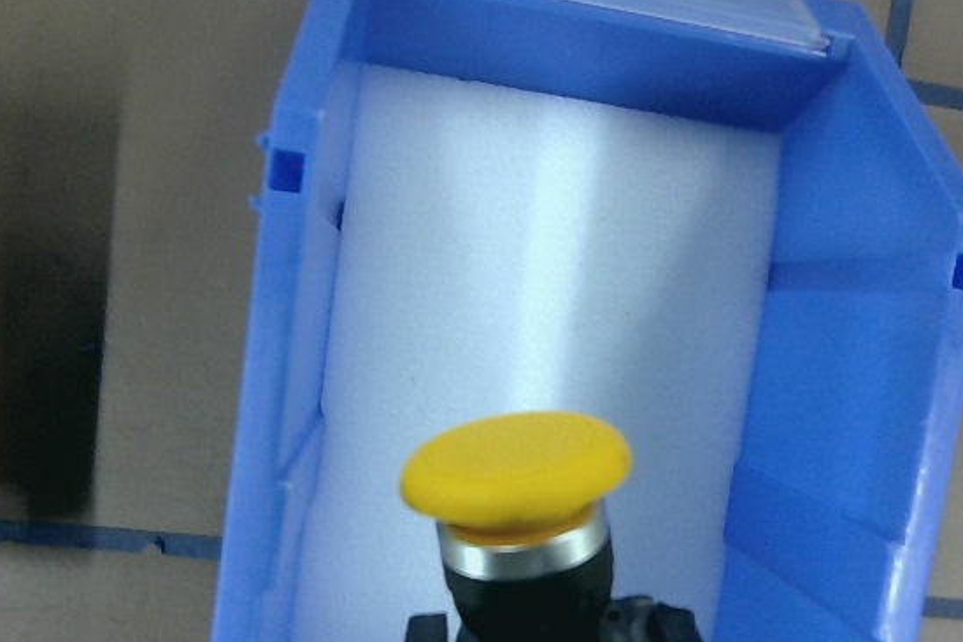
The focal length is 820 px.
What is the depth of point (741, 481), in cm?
33.7
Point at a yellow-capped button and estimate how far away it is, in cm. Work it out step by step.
Location: (520, 476)
Endpoints: (400, 483), (628, 474)
Size in the image = sqrt((628 - 400)**2 + (483 - 474)**2) = 228 px
Actual size ~ 4.2 cm
Depth = focal length * actual size / size in the image = 820 * 4.2 / 228 = 15.1 cm
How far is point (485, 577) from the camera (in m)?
0.141
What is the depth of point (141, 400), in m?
0.340
